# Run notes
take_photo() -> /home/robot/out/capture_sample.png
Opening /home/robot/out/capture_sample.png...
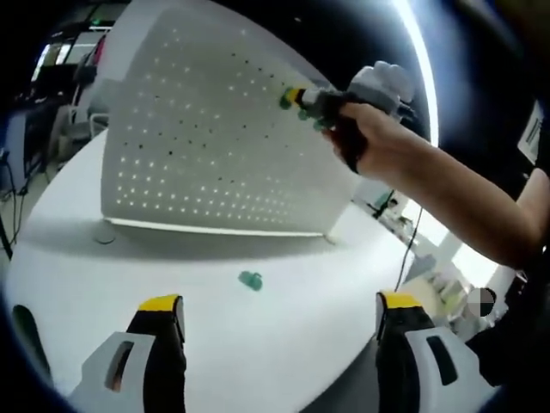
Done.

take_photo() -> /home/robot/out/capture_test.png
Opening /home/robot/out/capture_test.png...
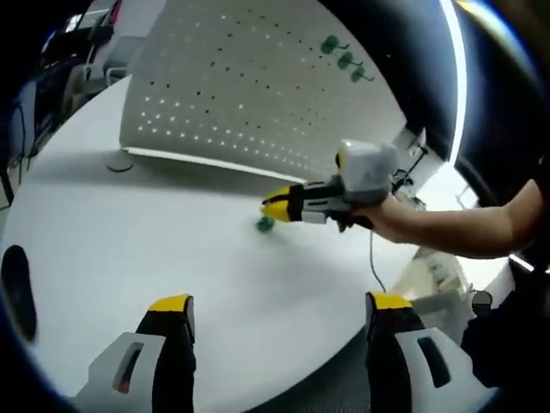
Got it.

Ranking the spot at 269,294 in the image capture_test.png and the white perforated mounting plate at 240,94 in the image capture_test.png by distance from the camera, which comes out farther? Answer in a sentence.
That's the white perforated mounting plate at 240,94 in the image capture_test.png.
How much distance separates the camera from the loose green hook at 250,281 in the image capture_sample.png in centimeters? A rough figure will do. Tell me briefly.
Approximately 31 cm.
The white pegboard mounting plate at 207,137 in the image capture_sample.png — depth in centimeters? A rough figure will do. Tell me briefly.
26 cm from the camera.
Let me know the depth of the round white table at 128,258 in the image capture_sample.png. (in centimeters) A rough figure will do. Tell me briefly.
21 cm from the camera.
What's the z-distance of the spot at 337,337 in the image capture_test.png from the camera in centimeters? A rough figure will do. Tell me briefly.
About 21 cm from the camera.
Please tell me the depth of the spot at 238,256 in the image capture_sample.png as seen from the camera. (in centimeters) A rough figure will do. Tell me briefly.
Estimated at 37 cm.
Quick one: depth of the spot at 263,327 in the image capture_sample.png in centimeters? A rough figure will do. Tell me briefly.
About 24 cm.
